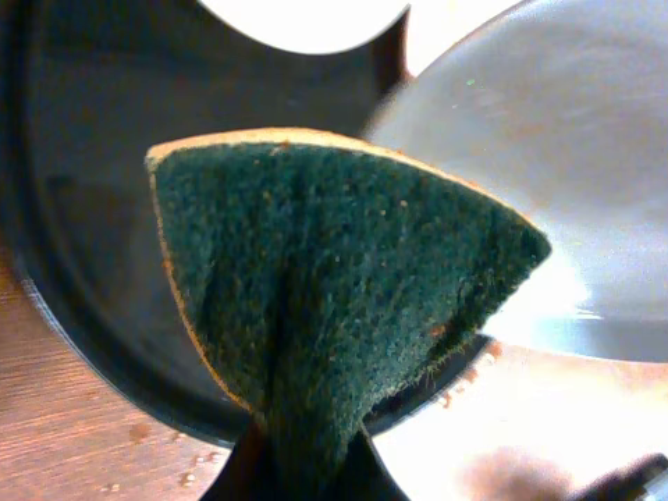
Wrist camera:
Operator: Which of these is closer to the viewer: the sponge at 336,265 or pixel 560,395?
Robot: The sponge at 336,265
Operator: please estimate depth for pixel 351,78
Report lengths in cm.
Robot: Approximately 26.6 centimeters
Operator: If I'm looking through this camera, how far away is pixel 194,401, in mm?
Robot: Approximately 234 millimeters
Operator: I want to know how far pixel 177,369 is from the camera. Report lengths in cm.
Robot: Approximately 23.0 centimeters
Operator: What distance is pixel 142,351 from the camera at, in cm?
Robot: Approximately 21.9 centimeters
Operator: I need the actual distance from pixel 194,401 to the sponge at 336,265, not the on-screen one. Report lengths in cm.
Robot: Approximately 20.0 centimeters
